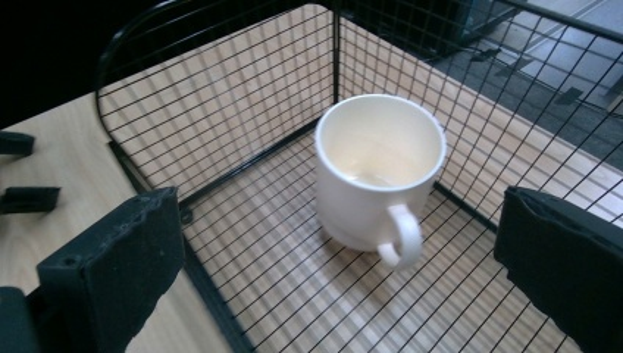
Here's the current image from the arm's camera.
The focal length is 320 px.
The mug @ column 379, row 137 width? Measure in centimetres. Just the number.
6.8
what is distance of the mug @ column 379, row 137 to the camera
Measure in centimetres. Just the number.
24.9
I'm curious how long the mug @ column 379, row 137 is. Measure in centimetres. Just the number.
11.1
